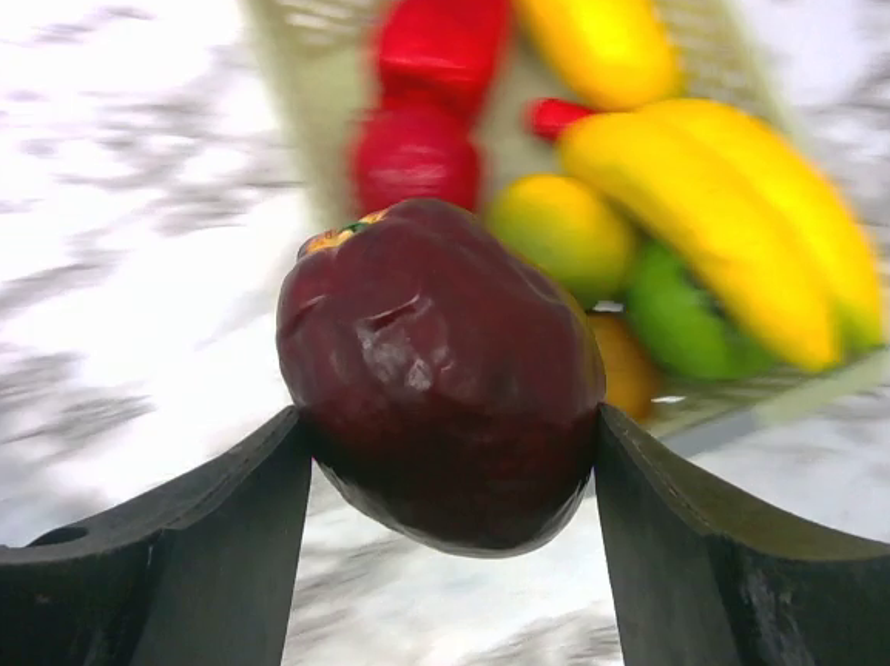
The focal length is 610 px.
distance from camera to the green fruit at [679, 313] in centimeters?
26.1 centimeters
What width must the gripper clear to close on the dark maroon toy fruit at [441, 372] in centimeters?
6.4 centimeters
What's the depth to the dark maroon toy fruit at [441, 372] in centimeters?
11.2 centimeters
